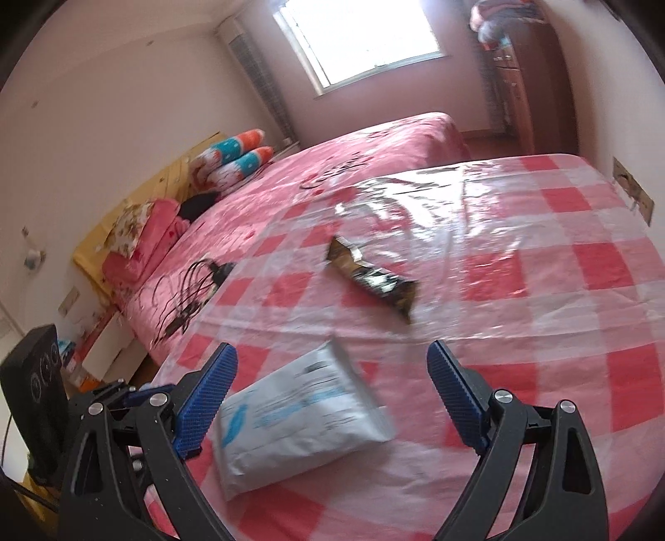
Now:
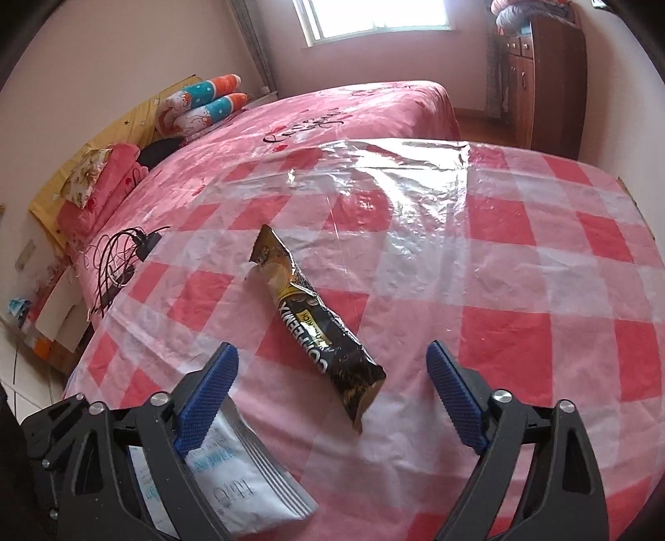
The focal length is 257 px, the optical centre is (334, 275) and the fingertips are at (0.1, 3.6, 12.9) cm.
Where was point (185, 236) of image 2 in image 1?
[262, 258]
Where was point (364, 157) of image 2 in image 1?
[390, 188]
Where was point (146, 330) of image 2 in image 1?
[242, 319]
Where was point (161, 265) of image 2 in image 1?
[246, 279]
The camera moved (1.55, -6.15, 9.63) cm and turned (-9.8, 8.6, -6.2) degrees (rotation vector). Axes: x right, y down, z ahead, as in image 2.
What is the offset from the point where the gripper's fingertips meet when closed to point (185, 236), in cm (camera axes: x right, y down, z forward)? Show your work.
Same point in image 1: (262, 258)
Lens distortion: too large to triangulate
Estimated depth ≈ 27.2 cm
Right of the camera ≈ -18.2 cm
Down from the camera ≈ -4.6 cm
From the fingertips = (right, down, depth) - fingertips = (-18.2, -4.6, 27.2) - (0.1, 3.6, 12.9) = (-18.3, -8.2, 14.3) cm
If I closed now, would that point be between the fingertips? no
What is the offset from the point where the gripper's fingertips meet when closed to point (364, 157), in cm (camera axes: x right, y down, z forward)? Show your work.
Same point in image 1: (390, 188)
Lens distortion: too large to triangulate
Estimated depth ≈ 27.2 cm
Right of the camera ≈ 3.4 cm
Down from the camera ≈ -13.5 cm
From the fingertips = (right, down, depth) - fingertips = (3.4, -13.5, 27.2) - (0.1, 3.6, 12.9) = (3.3, -17.1, 14.3) cm
If I closed now, would that point be between the fingertips? no
